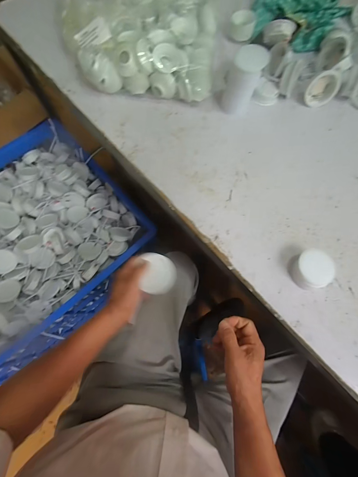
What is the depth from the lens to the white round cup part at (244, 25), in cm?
59.1
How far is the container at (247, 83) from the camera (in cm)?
49.1
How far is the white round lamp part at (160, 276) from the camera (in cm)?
42.9
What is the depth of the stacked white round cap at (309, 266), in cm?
41.5
